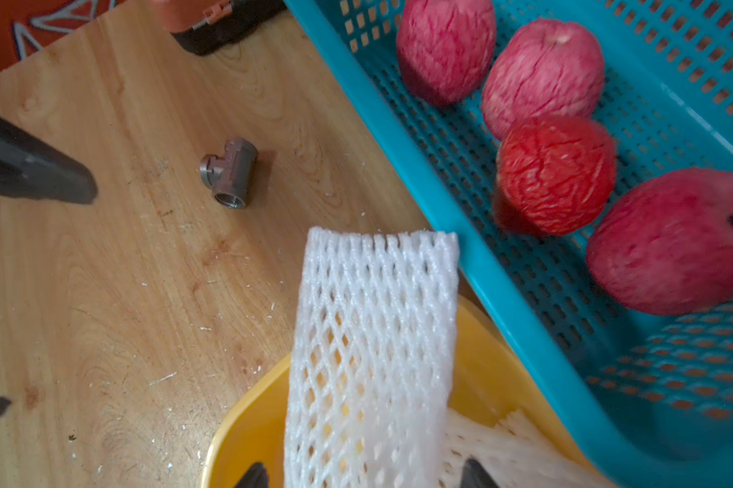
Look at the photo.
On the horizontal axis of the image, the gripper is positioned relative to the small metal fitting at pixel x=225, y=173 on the right.
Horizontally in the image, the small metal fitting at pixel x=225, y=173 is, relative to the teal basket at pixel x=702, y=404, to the left.
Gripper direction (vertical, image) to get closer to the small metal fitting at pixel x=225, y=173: up.
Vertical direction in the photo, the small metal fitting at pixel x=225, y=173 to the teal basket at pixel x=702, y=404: down.
